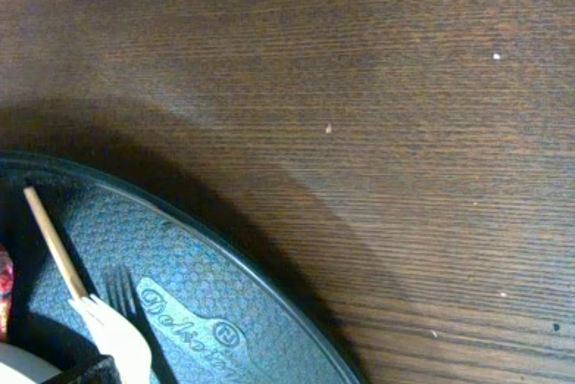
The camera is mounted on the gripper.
Q: Splitting the photo down the middle, which half would be safe to throw away if the fork at 124,343 is needed, left or right?
A: Right.
Q: Suppose the picture is rotated 270 degrees clockwise. Is the chopstick at 62,259 then in the bottom or top half?
A: Bottom.
Q: Starting from the centre of the picture, which direction leads away from the chopstick at 62,259, left or right?
A: Right.
